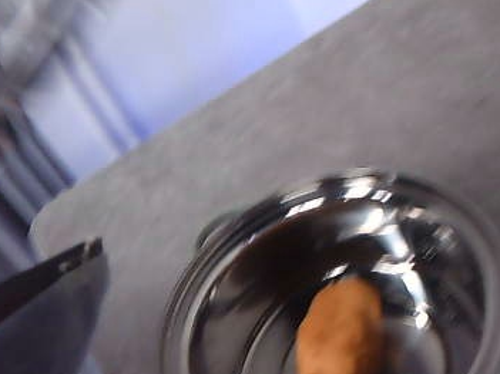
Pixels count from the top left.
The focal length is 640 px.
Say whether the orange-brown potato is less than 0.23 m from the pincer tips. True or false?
False.
